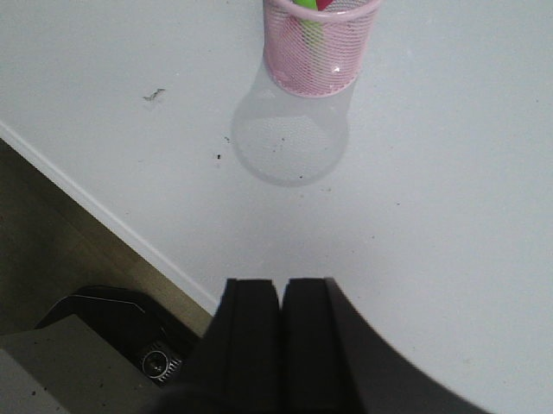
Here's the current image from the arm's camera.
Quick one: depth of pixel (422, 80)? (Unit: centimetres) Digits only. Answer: 35.2
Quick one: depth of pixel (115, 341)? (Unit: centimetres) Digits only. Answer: 93.9
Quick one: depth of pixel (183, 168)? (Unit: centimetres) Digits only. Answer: 32.5
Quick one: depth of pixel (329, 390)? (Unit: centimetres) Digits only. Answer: 7.8
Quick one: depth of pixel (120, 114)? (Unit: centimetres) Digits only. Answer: 33.7
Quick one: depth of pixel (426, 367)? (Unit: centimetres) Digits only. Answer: 28.5
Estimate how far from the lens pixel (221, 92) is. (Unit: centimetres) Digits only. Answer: 34.5
